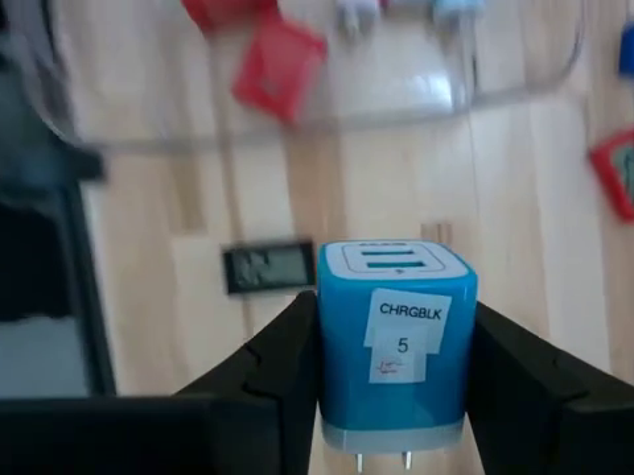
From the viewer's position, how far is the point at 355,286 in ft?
0.26

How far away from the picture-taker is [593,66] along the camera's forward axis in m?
0.29

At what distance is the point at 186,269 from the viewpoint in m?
0.31

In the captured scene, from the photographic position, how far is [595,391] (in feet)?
0.19

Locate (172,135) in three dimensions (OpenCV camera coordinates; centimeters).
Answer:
(-10.0, -7.1, 30.7)

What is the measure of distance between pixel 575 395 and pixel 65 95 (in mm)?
347

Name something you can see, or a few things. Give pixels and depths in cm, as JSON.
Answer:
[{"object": "blue charger block", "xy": [395, 345], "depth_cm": 8.1}]

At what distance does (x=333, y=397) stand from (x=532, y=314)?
0.894 ft

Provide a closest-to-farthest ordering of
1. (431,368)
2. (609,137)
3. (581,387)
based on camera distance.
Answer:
(581,387), (431,368), (609,137)

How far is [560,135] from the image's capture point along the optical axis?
0.30 m

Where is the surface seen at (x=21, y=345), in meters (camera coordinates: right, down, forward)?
(-0.209, 0.077, 0.319)

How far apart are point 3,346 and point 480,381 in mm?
352

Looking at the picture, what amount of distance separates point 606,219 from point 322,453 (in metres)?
0.27

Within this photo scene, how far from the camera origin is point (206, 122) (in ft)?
1.00

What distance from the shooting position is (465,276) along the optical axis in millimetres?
80

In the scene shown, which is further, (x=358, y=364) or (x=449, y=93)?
(x=449, y=93)

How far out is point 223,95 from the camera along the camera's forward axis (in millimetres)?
304
